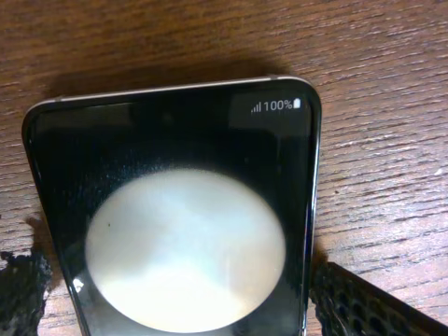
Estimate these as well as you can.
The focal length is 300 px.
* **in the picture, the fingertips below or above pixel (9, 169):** below
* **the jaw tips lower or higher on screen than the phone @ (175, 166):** lower
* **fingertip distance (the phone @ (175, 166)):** 0.040 m
